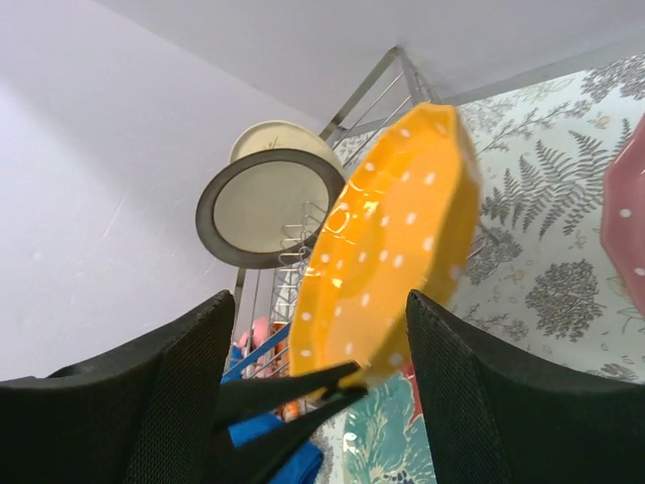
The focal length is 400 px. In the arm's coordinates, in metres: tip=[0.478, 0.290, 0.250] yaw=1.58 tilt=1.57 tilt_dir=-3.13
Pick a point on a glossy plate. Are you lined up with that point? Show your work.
Glossy plate: pixel (397, 231)
Going straight down, the gripper lands at: (631, 407)
Error right in the picture ≈ -0.016 m
Error up in the picture ≈ 0.077 m
Picture right, in the arm's axes = (cos(yaw), sin(yaw)) = (cos(1.58), sin(1.58)) = (-0.009, 1.000)
Picture up, in the arm's axes = (-sin(yaw), cos(yaw)) = (-1.000, -0.009)
Move = error right × picture right + error up × picture up = -0.016 × (-0.009, 1.000) + 0.077 × (-1.000, -0.009) = (-0.077, -0.017) m
Target = tip + move = (0.478, 0.290) + (-0.077, -0.017) = (0.401, 0.273) m
Distance to move = √((-0.077)² + (-0.017)²) = 0.079 m
Lined up (within 0.02 m)? 0.079 ≥ 0.02, so no
